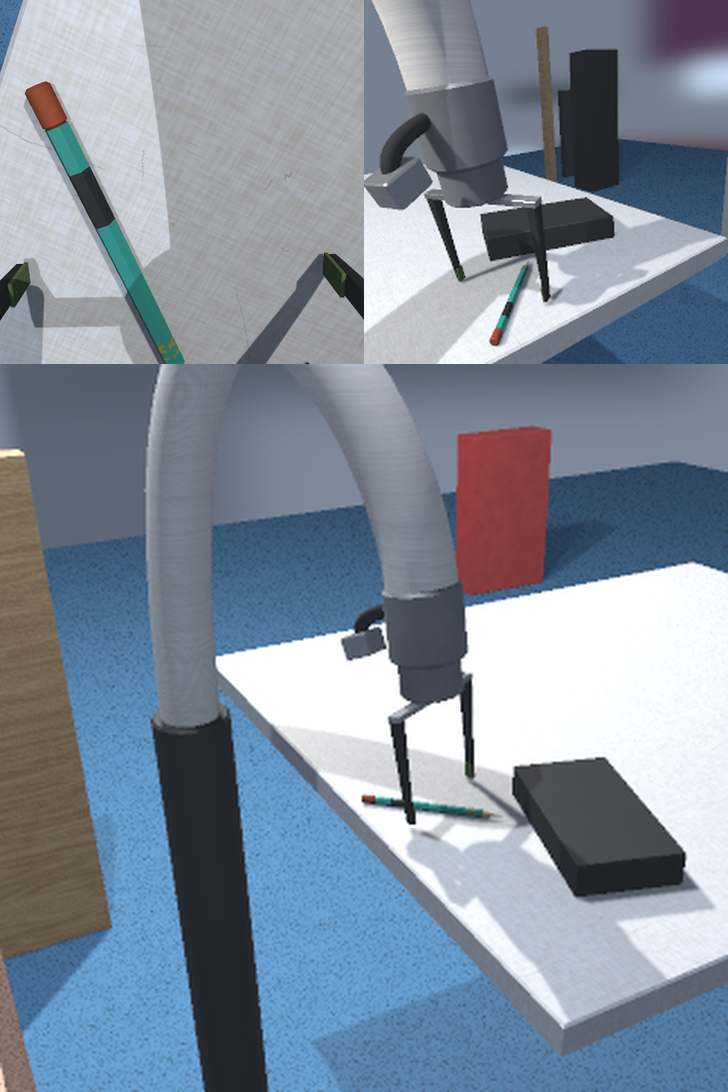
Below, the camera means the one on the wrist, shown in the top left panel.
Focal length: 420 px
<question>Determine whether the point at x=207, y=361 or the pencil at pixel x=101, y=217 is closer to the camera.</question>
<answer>The pencil at pixel x=101, y=217.</answer>
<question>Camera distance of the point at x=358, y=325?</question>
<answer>6.6 inches.</answer>
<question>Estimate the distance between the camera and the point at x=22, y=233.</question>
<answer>6.0 inches.</answer>
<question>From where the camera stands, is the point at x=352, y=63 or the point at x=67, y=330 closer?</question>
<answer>The point at x=352, y=63.</answer>
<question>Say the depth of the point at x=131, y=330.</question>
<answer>6.7 inches.</answer>
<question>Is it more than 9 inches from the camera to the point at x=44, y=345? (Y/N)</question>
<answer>N.</answer>
